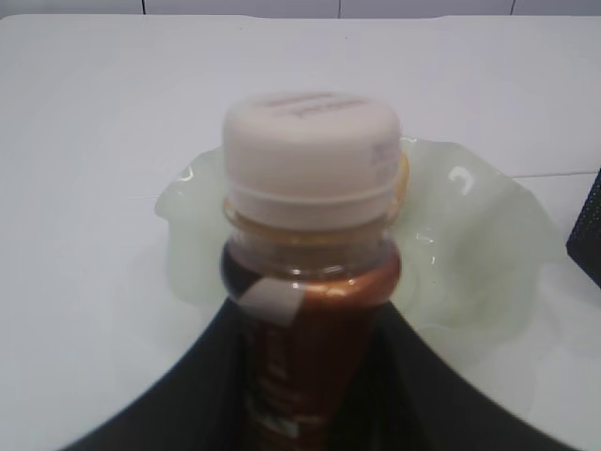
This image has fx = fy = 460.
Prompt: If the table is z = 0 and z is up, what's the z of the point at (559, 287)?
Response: It's 0.0 centimetres up.

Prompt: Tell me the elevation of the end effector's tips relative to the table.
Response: The drop is 10.4 centimetres.

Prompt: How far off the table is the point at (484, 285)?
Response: Its height is 1.8 centimetres.

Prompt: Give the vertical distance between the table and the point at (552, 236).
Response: Its height is 5.2 centimetres.

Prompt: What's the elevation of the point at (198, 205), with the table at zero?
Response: It's 4.4 centimetres up.

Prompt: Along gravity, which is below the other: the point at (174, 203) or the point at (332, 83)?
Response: The point at (332, 83) is lower.

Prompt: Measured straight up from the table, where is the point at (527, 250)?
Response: Its height is 4.3 centimetres.

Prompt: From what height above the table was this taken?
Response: The camera is at 19.8 centimetres.

